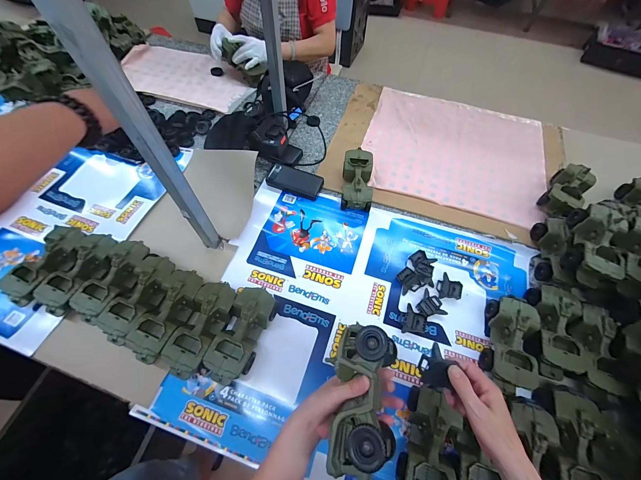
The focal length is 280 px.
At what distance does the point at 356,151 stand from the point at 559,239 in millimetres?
535

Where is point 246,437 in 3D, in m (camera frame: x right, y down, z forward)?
(-0.138, 0.368, 0.524)

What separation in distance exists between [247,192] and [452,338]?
1.951 feet

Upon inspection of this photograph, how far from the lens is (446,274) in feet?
2.181

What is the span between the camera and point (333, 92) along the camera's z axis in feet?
3.338

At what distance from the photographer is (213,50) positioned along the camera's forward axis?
100.1 centimetres

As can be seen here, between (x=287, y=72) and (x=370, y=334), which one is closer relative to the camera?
(x=370, y=334)

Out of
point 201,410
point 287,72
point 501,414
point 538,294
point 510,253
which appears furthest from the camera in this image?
point 287,72

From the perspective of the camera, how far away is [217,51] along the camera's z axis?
0.991 metres

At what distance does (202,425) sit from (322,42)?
1242 millimetres

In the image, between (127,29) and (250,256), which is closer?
(250,256)

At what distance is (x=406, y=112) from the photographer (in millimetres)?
953

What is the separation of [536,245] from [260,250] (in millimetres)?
697

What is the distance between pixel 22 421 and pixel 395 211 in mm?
1263

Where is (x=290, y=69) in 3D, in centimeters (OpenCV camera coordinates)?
(-9.2, -52.6, 86.7)

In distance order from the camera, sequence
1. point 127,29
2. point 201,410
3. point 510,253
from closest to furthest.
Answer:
1. point 201,410
2. point 510,253
3. point 127,29

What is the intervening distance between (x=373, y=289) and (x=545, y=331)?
0.351 metres

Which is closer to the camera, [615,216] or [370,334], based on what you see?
[370,334]

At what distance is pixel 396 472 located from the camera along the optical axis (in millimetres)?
492

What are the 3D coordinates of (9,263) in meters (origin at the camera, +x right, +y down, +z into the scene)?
(-0.751, 0.058, 0.679)

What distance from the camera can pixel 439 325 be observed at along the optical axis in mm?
625

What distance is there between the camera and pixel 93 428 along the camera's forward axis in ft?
2.960

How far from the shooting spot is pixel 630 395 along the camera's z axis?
0.497 metres
